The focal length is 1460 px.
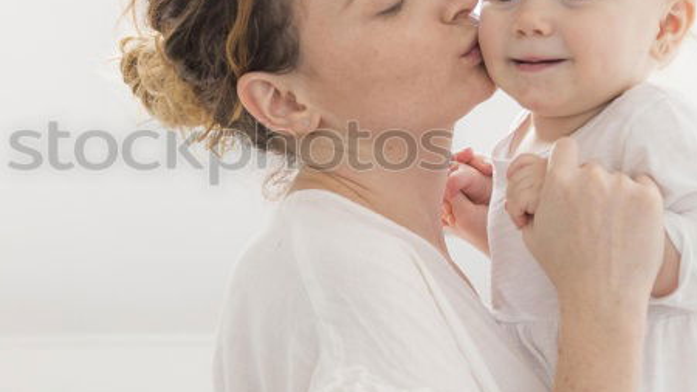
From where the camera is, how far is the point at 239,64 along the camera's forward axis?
1409 millimetres

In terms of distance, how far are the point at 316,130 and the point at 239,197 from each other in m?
2.23

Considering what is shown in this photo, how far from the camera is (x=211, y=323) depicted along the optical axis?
431cm

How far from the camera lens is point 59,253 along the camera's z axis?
155 inches

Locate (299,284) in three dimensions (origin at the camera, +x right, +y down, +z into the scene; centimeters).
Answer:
(-4, 7, 124)

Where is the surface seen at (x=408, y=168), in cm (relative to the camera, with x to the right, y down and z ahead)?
(6, -3, 142)

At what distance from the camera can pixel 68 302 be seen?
4.20 metres

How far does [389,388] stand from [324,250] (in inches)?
6.2

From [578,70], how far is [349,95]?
21 cm

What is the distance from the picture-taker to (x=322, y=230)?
4.19ft

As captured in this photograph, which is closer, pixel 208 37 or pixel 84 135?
pixel 208 37

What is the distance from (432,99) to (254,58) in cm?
17

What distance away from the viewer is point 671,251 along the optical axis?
4.19ft

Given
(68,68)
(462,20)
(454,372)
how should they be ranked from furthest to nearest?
(68,68) → (462,20) → (454,372)

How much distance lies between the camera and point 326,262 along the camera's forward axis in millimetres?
1239

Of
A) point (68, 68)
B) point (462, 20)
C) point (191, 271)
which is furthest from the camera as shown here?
point (191, 271)

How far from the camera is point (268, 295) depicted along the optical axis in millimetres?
1259

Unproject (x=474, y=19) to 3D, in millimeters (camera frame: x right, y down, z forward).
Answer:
(121, -170, 1423)

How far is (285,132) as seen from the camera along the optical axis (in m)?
1.46

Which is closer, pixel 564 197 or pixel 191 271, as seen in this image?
pixel 564 197

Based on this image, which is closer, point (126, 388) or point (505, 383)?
point (505, 383)

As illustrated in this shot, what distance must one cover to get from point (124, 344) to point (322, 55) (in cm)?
316

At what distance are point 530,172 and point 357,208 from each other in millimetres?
156
